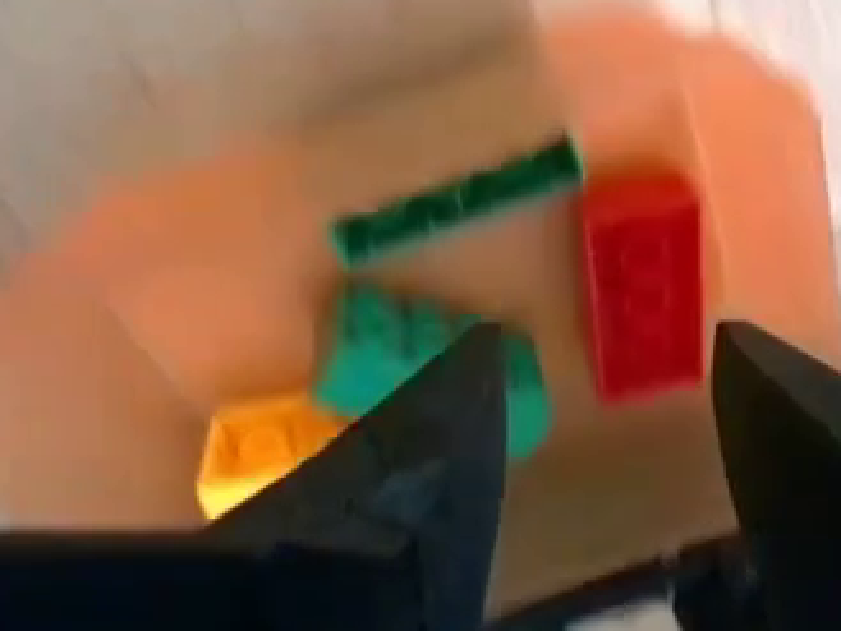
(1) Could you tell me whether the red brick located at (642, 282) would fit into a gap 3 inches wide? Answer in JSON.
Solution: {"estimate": true}
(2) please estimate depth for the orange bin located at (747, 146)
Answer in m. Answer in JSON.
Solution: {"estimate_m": 0.237}
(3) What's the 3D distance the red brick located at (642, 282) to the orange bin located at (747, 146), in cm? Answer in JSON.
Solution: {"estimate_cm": 5.1}
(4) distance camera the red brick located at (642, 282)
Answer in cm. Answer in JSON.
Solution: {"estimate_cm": 22.3}
